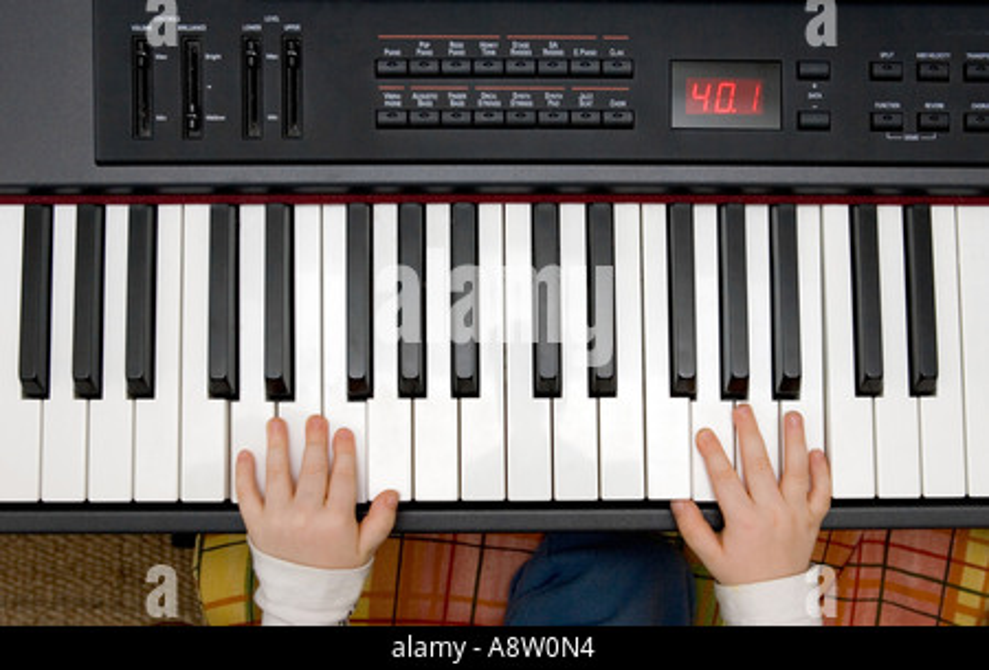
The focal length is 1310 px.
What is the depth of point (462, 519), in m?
0.662
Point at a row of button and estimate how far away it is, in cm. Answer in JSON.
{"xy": [504, 67], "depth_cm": 65.4}
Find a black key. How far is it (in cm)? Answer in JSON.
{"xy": [89, 304], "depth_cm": 66.2}
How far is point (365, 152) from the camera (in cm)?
65.9
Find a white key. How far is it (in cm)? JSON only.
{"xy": [493, 372], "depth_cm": 66.0}
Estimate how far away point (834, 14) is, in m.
0.662
